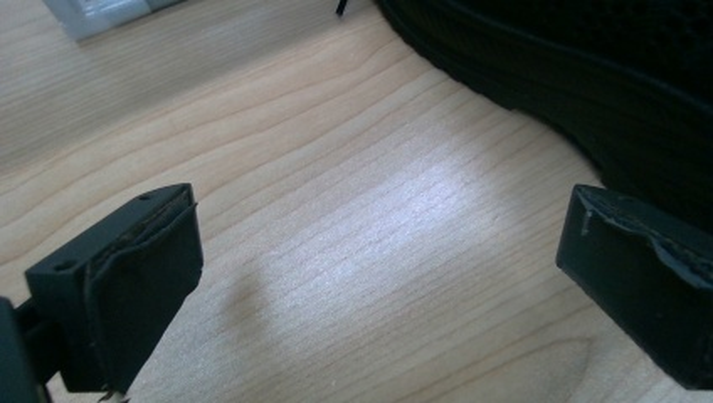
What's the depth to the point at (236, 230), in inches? The camera is 4.7 inches from the point at (236, 230).
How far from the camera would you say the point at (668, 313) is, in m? 0.062 meters or so.
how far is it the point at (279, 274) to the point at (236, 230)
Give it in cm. Somewhere around 2.1 centimeters.
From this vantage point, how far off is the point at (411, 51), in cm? Roughly 15.2 centimeters.
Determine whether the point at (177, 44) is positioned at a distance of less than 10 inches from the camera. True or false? True
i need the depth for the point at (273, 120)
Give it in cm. Looks like 13.8 centimeters.
